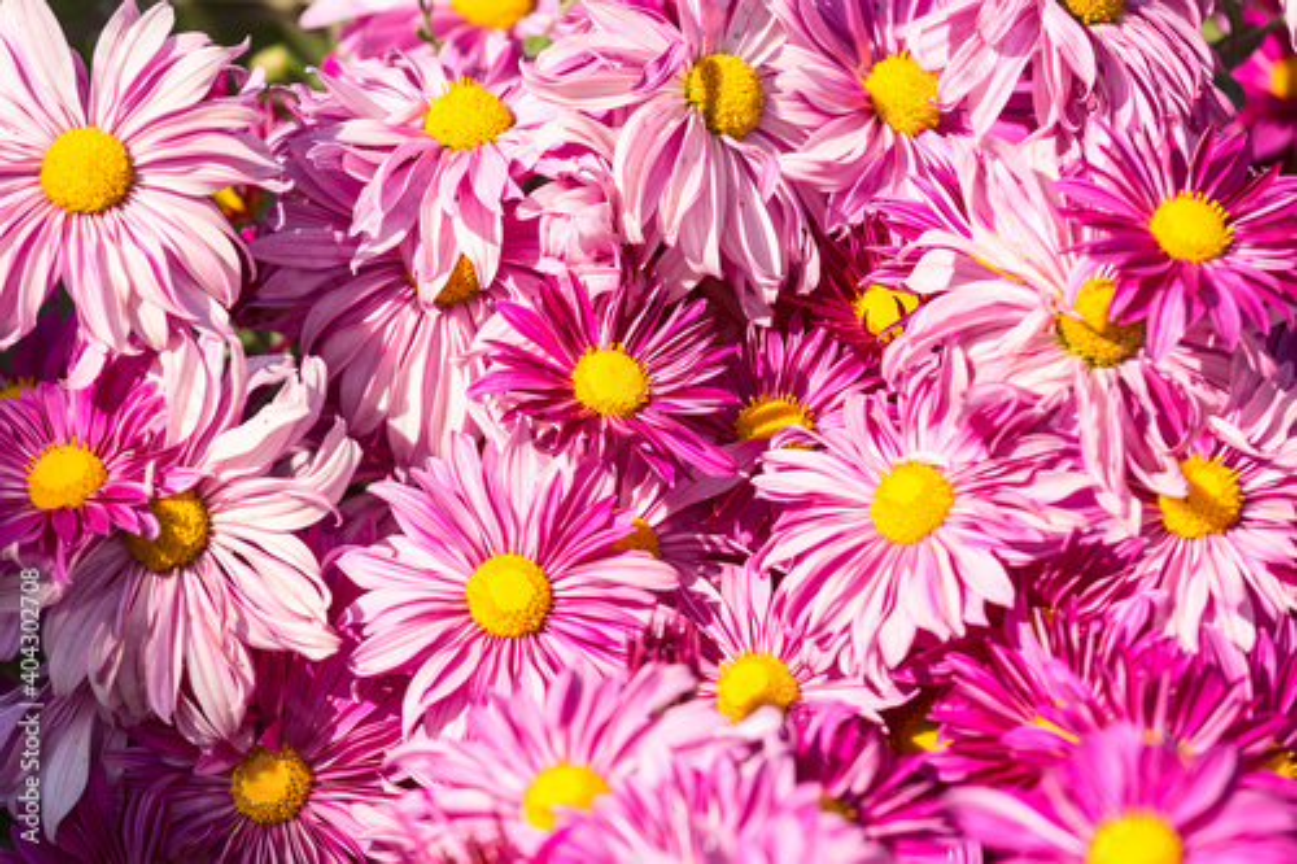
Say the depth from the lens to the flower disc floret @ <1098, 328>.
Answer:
38.4 centimetres
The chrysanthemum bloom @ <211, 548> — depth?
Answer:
40.2 centimetres
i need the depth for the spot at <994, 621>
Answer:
38.6 centimetres
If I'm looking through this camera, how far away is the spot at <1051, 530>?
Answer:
37.8 centimetres
